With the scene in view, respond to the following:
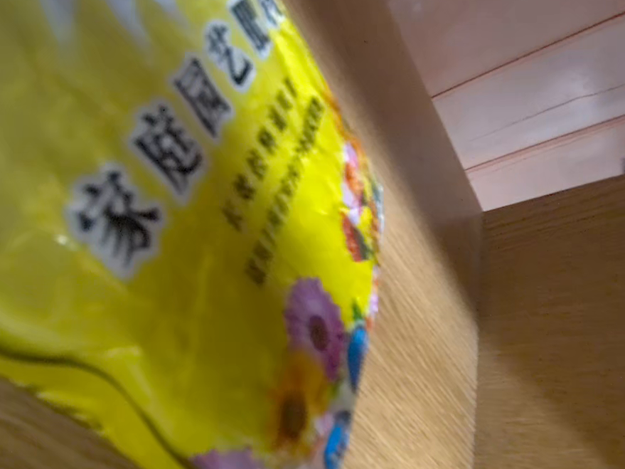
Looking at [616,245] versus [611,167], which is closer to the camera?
[616,245]

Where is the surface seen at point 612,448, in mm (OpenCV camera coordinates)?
(124, 83, 183)

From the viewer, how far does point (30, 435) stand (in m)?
0.078

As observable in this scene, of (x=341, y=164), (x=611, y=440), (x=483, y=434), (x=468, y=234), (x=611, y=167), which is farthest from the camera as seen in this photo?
(x=611, y=167)

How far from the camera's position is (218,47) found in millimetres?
85

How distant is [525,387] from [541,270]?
0.067m

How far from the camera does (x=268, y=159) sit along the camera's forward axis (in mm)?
86

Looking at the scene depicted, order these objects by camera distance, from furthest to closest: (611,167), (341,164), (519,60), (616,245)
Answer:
(611,167) > (519,60) > (616,245) > (341,164)

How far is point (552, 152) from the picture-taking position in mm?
360

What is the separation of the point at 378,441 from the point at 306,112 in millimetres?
108

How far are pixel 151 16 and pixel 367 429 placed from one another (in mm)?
125

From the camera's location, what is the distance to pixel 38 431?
0.079 meters

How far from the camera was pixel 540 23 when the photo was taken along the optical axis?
309mm

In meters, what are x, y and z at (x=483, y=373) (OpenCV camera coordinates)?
(0.090, 0.068, 0.238)

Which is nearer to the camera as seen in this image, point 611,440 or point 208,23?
point 208,23

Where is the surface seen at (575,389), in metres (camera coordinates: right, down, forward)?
(0.121, 0.067, 0.206)

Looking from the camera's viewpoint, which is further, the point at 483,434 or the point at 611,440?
the point at 483,434

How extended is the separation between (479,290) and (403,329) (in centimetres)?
10.7

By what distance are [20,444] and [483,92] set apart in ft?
1.126

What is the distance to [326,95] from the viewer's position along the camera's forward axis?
0.113 meters

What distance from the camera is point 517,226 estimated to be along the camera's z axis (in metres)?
0.290

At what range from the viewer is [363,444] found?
0.148m

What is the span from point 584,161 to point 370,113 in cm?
24.1
